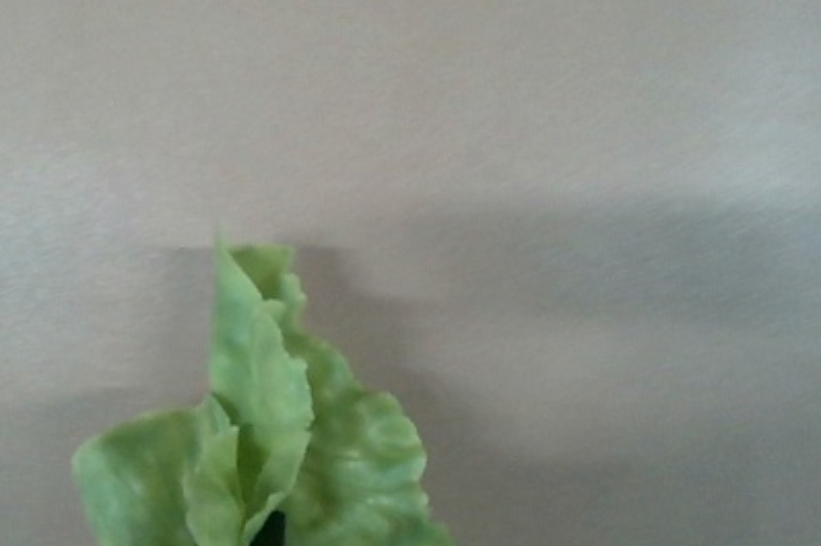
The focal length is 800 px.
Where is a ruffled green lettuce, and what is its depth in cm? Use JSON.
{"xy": [289, 435], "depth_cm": 15.5}
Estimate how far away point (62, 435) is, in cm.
21.1
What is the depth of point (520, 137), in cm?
20.3
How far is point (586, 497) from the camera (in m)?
0.206
